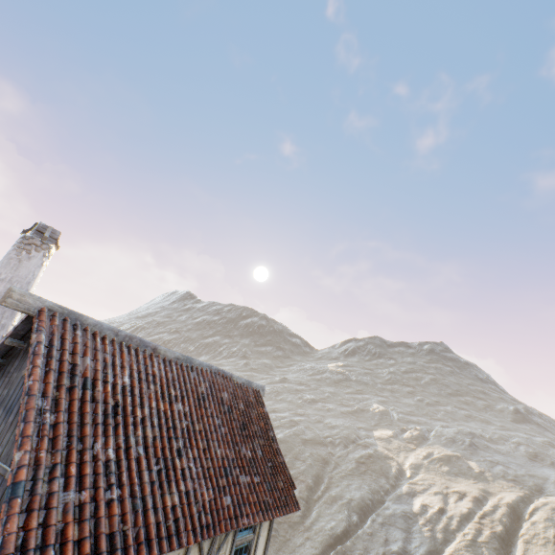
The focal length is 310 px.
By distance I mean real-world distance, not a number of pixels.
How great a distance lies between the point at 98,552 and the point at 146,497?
1.03m

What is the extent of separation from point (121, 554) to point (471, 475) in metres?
47.1

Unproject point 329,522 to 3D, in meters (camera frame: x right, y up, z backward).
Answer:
(4.74, -22.49, -26.85)

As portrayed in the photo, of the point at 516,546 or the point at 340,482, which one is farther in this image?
the point at 340,482

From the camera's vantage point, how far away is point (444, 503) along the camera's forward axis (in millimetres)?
30353

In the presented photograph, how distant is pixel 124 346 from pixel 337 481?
1404 inches

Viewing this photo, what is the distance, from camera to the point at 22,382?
495 centimetres

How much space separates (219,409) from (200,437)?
129 centimetres

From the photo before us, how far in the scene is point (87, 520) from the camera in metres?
3.83

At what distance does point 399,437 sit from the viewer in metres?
47.8

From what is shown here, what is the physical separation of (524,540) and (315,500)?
59.2 feet

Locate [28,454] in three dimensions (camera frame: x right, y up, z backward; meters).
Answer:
(-3.14, -2.26, -3.83)

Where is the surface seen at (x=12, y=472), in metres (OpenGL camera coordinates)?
(-3.17, -2.36, -3.64)

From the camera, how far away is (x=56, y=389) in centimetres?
470

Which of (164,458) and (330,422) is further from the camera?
(330,422)

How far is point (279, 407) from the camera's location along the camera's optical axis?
55240 mm

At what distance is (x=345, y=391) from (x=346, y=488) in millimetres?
39510

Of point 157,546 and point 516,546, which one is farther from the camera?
point 516,546

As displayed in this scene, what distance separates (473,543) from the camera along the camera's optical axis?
80.3 feet

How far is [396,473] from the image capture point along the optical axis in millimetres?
36061

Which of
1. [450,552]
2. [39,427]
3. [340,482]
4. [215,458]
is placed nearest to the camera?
[39,427]

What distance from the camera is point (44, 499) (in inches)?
144

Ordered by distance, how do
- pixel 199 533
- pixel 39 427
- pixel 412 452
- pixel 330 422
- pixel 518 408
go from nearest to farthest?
1. pixel 39 427
2. pixel 199 533
3. pixel 412 452
4. pixel 330 422
5. pixel 518 408
